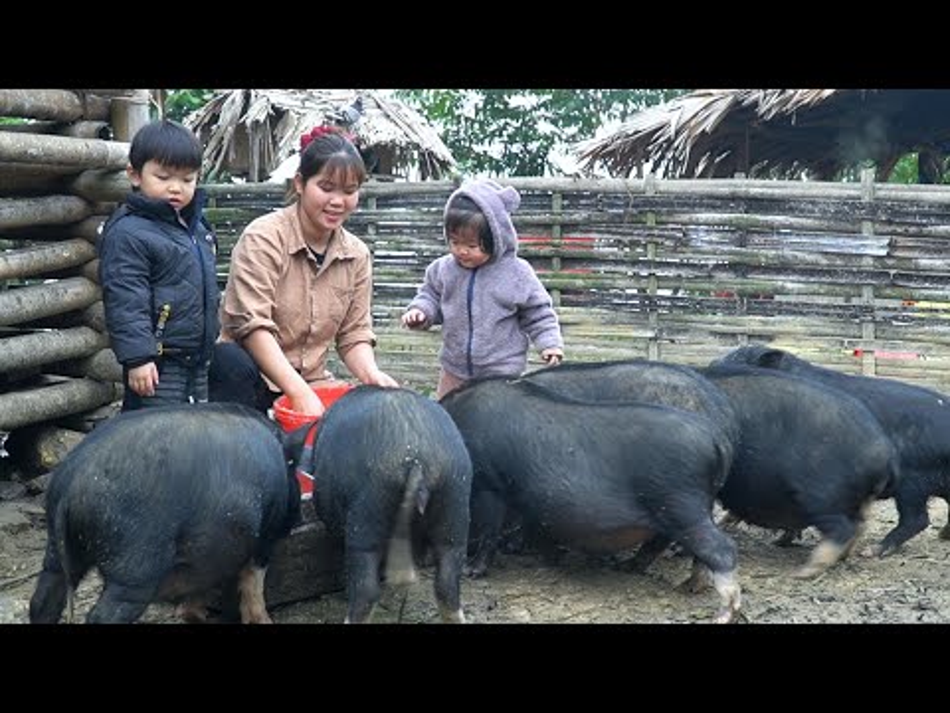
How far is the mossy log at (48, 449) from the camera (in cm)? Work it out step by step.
Opposite edges: (25, 435), (84, 435)
True span ≈ 29.8 cm
Span in the image = 84 - 25 = 59 px
Focal length ≈ 1110 px
Distance = focal length · true span / span in the image = 1110 · 29.8 / 59 = 560.6 cm
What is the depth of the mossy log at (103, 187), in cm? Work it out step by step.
Opposite edges: (69, 186), (130, 185)
True span ≈ 30.9 cm
Span in the image = √((130 - 69)² + (186 - 185)²) = 61 px
Distance = focal length · true span / span in the image = 1110 · 30.9 / 61 = 562.3 cm
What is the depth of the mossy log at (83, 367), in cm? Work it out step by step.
Opposite edges: (51, 368), (123, 375)
True span ≈ 37.1 cm
Span in the image = √((123 - 51)² + (375 - 368)²) = 72 px
Distance = focal length · true span / span in the image = 1110 · 37.1 / 72 = 572.0 cm
